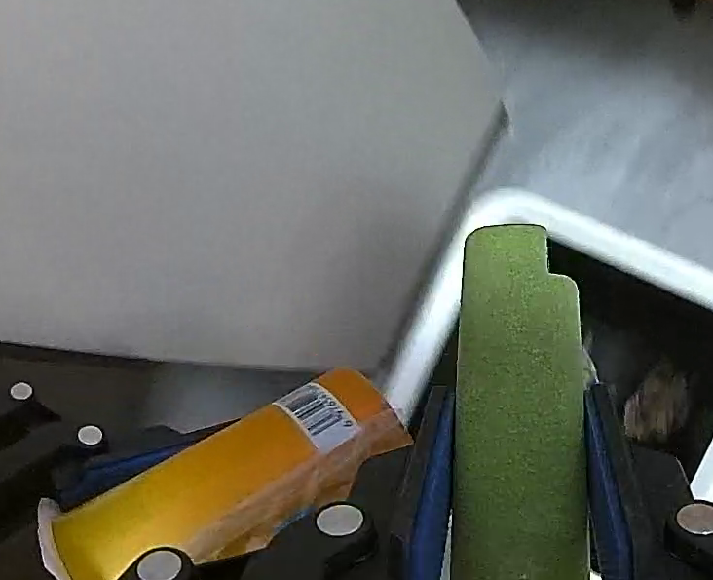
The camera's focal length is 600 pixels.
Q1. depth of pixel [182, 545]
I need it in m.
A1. 0.117 m.

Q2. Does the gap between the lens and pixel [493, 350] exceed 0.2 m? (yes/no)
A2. No.

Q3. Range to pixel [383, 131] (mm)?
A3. 443 mm.

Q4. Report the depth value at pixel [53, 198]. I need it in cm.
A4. 25.2 cm.

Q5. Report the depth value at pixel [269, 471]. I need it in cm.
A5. 13.0 cm.

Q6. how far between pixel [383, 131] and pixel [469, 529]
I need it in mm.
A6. 381 mm.

